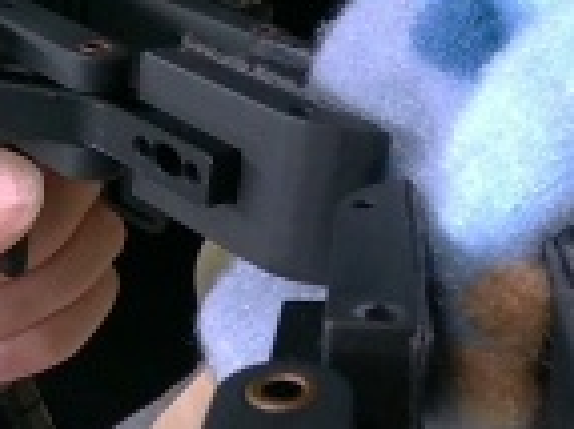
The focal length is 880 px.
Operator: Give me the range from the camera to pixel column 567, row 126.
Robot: 3.4 inches
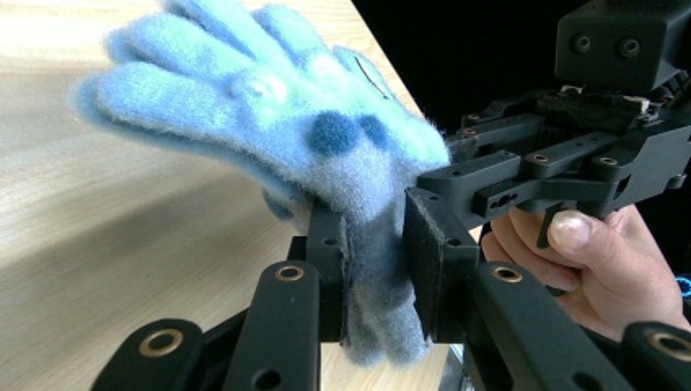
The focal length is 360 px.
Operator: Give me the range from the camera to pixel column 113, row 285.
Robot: 5.0 inches
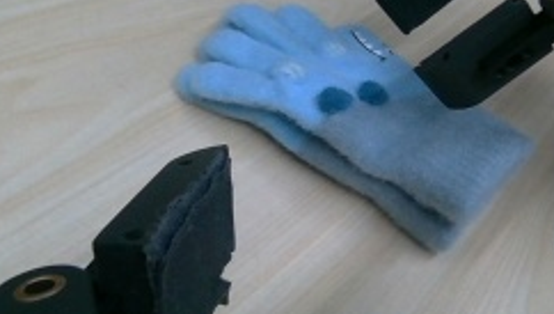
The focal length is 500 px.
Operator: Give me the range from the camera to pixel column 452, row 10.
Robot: 11.3 inches
